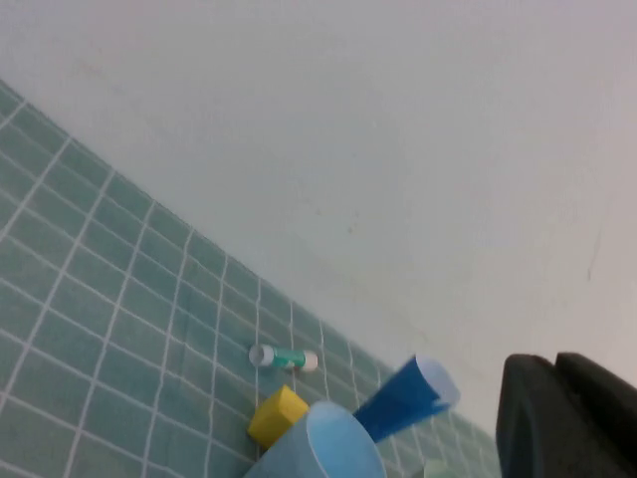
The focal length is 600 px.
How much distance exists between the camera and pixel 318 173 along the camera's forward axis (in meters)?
0.627

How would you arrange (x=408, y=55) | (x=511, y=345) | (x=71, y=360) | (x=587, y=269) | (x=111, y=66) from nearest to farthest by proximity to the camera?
(x=71, y=360)
(x=111, y=66)
(x=408, y=55)
(x=587, y=269)
(x=511, y=345)

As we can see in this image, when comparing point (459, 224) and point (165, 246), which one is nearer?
point (165, 246)

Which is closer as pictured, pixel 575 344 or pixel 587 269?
pixel 587 269

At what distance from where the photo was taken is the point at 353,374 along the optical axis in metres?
0.722

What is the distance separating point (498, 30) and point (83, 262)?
0.428 m

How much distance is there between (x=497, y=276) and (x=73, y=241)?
481 mm

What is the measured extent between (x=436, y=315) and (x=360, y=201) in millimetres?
195

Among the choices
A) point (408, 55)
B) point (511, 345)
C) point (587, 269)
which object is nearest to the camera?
point (408, 55)

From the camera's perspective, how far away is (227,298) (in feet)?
2.025

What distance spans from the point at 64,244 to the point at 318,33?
0.288 metres

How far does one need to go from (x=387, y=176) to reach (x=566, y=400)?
55.6 cm

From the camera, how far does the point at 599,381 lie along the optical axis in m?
0.101

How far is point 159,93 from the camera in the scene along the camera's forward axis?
55.8 cm

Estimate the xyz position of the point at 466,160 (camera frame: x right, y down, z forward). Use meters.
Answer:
(0.155, -0.090, 0.645)

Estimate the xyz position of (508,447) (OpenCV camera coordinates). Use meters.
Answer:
(0.036, 0.038, 0.115)

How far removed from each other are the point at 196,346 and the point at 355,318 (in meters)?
0.259

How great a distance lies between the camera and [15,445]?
13.15 inches

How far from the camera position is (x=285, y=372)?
0.611 m

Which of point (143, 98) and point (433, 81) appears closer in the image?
point (143, 98)

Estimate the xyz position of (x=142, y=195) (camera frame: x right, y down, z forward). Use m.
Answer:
(-0.178, -0.050, 0.612)

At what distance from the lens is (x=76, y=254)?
477mm

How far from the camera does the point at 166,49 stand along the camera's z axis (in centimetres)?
54.4
